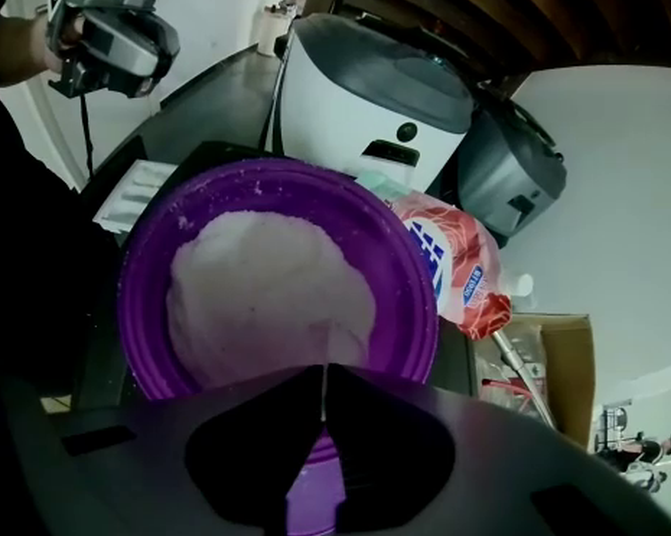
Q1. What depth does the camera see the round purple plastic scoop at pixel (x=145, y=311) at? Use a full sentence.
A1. The distance from the camera to the round purple plastic scoop at pixel (x=145, y=311) is 3.4 inches.

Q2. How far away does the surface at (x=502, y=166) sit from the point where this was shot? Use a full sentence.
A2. In this image, the depth of the surface at (x=502, y=166) is roughly 25.7 inches.

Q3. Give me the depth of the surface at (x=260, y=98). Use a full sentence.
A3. From the lens, the surface at (x=260, y=98) is about 76.8 inches away.

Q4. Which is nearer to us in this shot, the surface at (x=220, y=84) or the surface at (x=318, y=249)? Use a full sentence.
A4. Of the surface at (x=220, y=84) and the surface at (x=318, y=249), the lower depth value goes to the surface at (x=318, y=249).

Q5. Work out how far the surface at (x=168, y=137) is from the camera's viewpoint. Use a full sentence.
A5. The range from the camera to the surface at (x=168, y=137) is 51.8 inches.

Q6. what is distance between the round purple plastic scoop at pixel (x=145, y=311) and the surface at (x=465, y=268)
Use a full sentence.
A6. The vector from the round purple plastic scoop at pixel (x=145, y=311) to the surface at (x=465, y=268) has a length of 10.4 inches.

